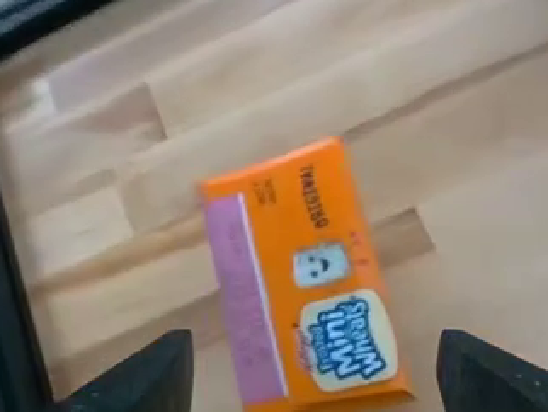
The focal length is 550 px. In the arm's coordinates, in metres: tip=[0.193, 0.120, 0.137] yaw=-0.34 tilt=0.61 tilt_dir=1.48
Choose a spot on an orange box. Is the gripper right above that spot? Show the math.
Orange box: at (305, 312)
Where the gripper would land: (328, 360)
Offset right in the image ≈ -0.005 m
Offset up in the image ≈ 0.012 m
Image right, in the arm's axes = (cos(yaw), sin(yaw)) = (cos(-0.34), sin(-0.34)) = (0.943, -0.333)
Image up, in the arm's axes = (-sin(yaw), cos(yaw)) = (0.333, 0.943)
Move = offset right × image right + offset up × image up = -0.005 × (0.943, -0.333) + 0.012 × (0.333, 0.943) = (-0.001, 0.013) m
Target = tip + move = (0.193, 0.120) + (-0.001, 0.013) = (0.192, 0.133) m
Distance to move = √((-0.001)² + 0.013²) = 0.013 m
Lined up (within 0.02 m)? 0.013 < 0.02, so yes
